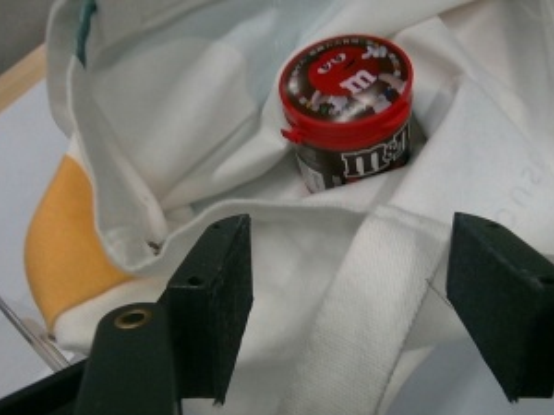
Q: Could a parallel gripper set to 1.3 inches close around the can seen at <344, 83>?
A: no
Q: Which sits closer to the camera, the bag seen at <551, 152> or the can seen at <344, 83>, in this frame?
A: can
